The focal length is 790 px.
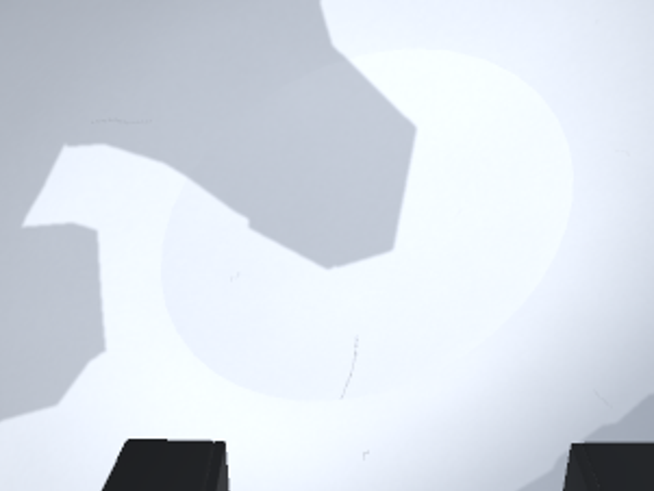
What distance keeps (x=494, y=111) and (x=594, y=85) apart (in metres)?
0.013

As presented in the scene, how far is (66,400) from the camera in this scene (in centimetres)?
10.0

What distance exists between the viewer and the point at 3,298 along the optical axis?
85mm

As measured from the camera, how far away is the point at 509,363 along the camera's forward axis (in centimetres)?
12.8

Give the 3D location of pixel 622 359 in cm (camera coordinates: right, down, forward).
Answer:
(4.7, 1.8, 12.5)

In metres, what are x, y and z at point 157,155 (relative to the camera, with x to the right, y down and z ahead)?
(-0.019, -0.010, 0.088)

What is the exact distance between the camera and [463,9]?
0.087 meters

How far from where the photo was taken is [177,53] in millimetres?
80

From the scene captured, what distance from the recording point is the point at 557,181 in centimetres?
10.9

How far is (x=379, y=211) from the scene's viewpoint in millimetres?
103

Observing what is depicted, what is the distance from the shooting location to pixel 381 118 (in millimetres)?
94
